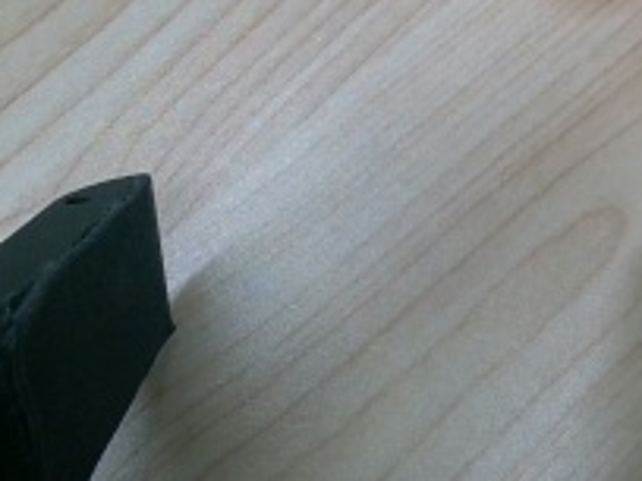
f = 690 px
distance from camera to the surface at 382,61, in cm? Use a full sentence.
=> From the lens, the surface at 382,61 is about 11.9 centimeters away.
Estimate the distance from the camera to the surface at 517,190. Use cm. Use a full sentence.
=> The depth of the surface at 517,190 is 10.7 centimeters.
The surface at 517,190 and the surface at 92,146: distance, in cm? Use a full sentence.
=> Measured in 3D, the distance from the surface at 517,190 to the surface at 92,146 is 7.0 centimeters.
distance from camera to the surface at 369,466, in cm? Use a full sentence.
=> The z-distance from the camera to the surface at 369,466 is 9.3 centimeters.
